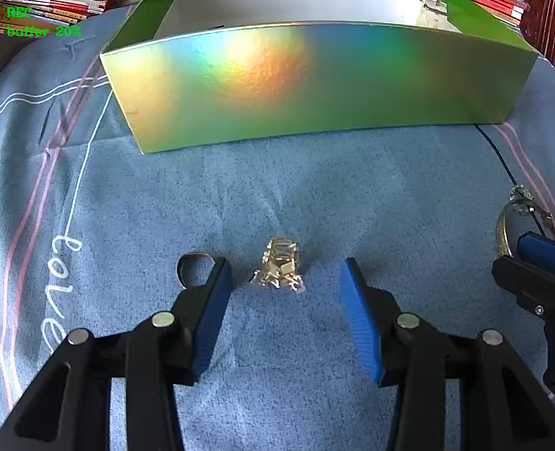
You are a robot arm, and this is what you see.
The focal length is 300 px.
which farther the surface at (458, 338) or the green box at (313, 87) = the green box at (313, 87)
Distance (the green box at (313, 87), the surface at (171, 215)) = 10.1 cm
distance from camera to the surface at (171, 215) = 14.9 cm
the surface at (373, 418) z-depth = 9.9 cm
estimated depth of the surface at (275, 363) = 11.4 cm
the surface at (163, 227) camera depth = 14.5 cm
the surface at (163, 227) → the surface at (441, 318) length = 14.5 cm
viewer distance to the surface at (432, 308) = 12.2 cm
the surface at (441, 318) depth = 11.9 cm
